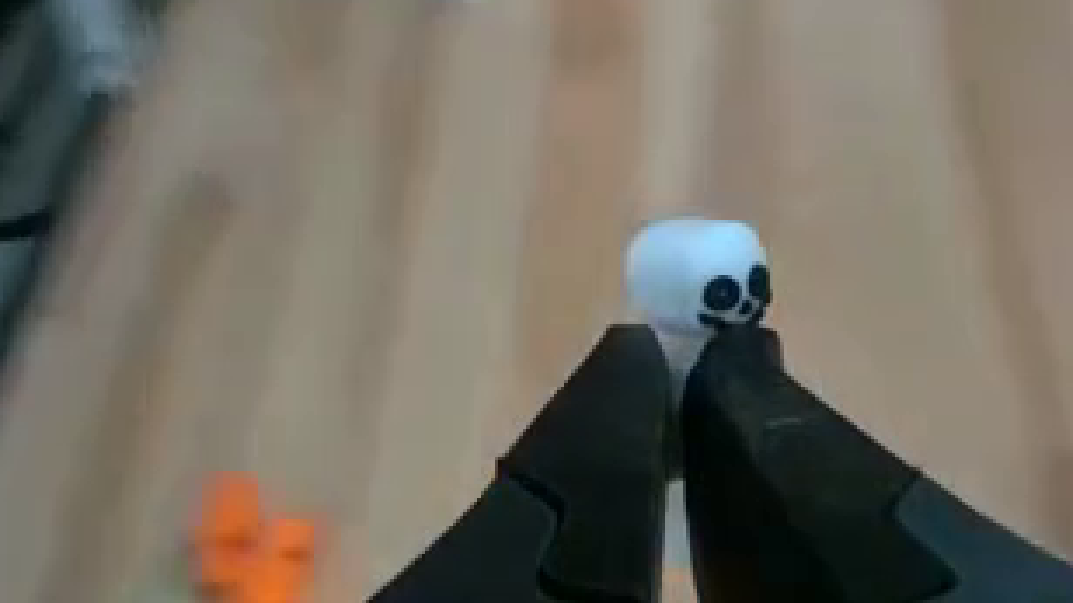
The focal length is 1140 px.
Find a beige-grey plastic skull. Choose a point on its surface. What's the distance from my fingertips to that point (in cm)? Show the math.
Where the fingertips would meet: at (694, 392), depth ≈ 10.9 cm
Beige-grey plastic skull: at (698, 263), depth ≈ 10.9 cm
Ahead = object depth − fingertip depth = 10.9 − 10.9 = 0.0 cm
Right of the fingertips ≈ 0.0 cm
Down from the fingertips ≈ -1.2 cm
Straight-line distance = √(ahead² + right² + down²) = √(0.0² + 0.0² + (-1.2)²) = 1.2 cm
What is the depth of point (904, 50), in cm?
32.9
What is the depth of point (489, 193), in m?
0.378
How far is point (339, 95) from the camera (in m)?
0.454
